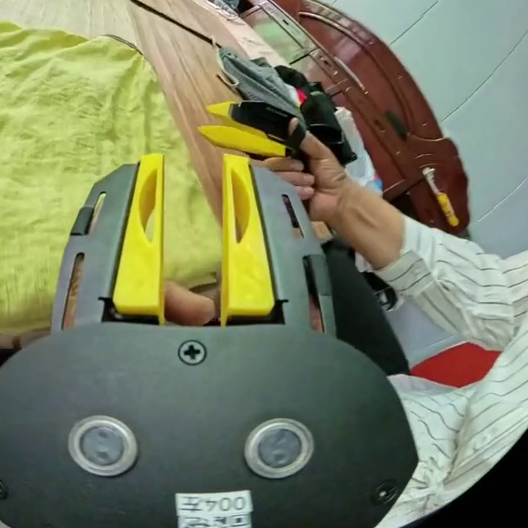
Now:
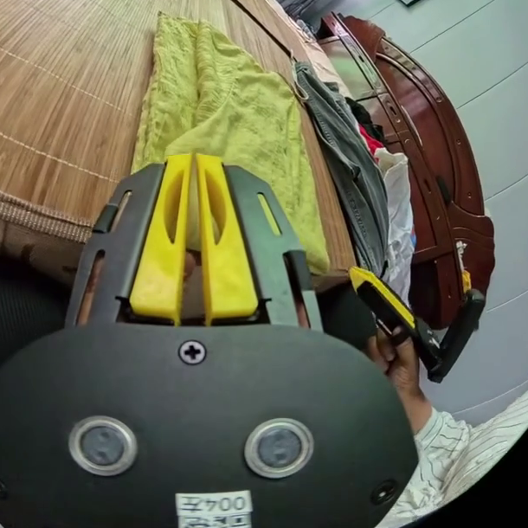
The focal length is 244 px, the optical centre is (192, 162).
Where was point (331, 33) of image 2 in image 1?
[250, 4]
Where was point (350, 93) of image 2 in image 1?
[281, 59]
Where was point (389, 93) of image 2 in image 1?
[320, 47]
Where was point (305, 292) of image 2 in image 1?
on the gripper
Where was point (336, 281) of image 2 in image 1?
hidden
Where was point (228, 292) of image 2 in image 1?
moved
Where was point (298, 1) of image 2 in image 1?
out of view
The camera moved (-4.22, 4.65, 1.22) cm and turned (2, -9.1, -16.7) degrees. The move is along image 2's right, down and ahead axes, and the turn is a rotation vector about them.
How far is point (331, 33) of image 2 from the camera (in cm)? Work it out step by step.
In image 1: (250, 4)
Lens distortion: too large to triangulate
Depth by eye ~ 191.9 cm
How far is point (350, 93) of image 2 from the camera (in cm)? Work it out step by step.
In image 1: (281, 59)
Lens distortion: too large to triangulate
Depth by eye ~ 148.3 cm
